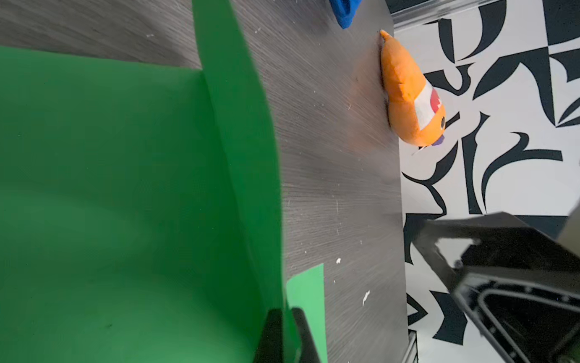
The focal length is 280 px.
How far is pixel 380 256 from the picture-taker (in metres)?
0.480

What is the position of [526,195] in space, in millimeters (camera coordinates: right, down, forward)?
(487, 25, 599)

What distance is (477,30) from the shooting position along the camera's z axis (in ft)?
2.166

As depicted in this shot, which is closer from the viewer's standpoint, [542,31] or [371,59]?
[371,59]

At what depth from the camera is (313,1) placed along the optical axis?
30.4 centimetres

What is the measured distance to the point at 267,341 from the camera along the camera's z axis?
0.078m

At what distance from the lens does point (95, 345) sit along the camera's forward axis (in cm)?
11.0

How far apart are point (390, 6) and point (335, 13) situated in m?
0.479

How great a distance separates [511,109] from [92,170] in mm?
768

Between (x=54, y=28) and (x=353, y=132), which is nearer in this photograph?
(x=54, y=28)

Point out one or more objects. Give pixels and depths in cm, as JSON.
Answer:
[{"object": "sheet", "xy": [96, 208], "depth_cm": 11.2}]

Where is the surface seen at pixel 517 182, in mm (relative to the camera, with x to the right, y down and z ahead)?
(475, 0, 607)

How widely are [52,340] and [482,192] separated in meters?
0.736

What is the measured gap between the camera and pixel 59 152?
10.3cm

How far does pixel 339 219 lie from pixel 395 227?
303 millimetres

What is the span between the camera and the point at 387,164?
0.561m

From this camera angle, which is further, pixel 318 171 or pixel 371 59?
pixel 371 59

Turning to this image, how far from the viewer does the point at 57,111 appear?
0.338ft
